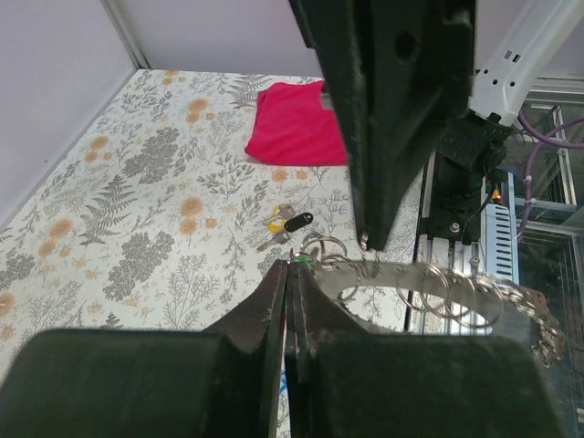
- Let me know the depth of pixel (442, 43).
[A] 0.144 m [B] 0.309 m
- [A] 0.144 m
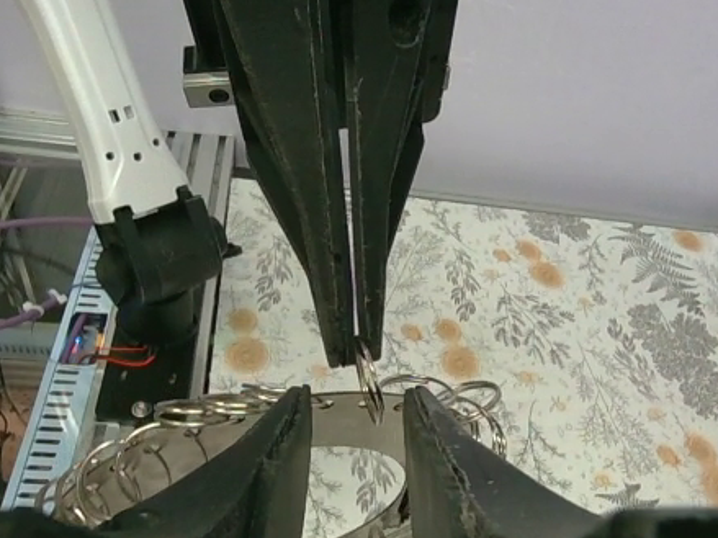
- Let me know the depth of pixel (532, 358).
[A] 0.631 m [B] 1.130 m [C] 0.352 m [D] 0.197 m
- [A] 0.631 m
